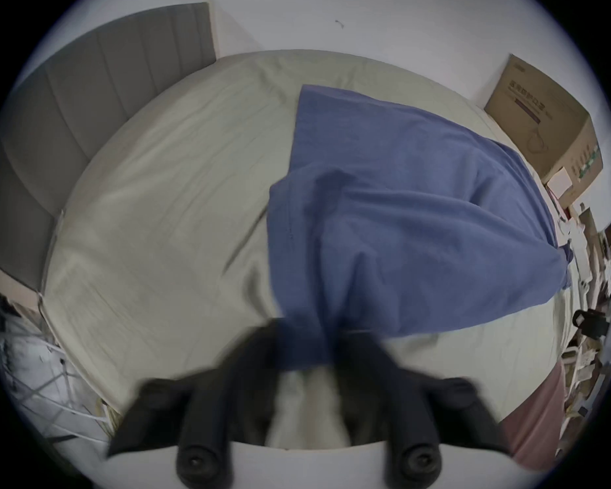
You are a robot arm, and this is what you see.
Depth comparison of the spot at pixel [271, 251] and the spot at pixel [248, 165]: the farther is the spot at pixel [248, 165].
The camera's distance to the spot at pixel [419, 98] comes out to 30.5 cm.
The estimated distance from the spot at pixel [248, 165] to the spot at pixel [271, 251] is 8.9 cm.
